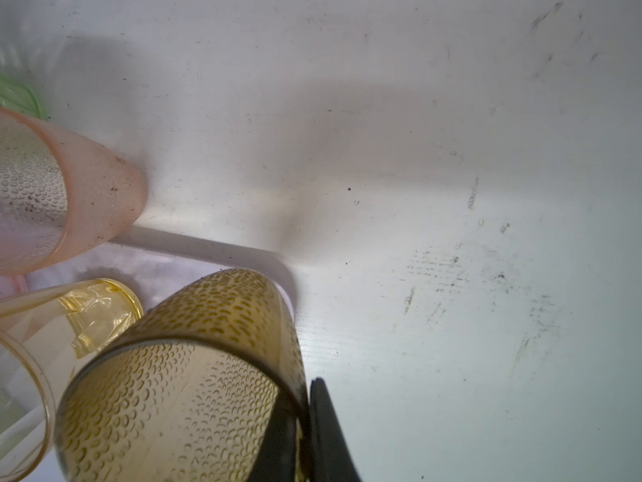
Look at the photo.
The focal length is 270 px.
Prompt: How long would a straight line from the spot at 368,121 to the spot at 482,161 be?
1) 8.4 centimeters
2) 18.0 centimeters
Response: 1

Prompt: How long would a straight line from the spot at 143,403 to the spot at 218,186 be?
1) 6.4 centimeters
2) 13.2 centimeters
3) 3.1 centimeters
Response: 2

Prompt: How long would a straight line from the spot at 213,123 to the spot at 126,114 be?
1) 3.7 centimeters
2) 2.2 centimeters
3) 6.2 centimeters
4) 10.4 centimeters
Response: 3

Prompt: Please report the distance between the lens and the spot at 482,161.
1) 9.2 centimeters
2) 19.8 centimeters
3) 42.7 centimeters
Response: 2

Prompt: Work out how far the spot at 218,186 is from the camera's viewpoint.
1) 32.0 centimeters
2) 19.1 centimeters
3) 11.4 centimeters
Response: 2

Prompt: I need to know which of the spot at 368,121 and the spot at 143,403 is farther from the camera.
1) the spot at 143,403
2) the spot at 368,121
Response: 2

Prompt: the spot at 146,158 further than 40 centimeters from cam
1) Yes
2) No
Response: 2

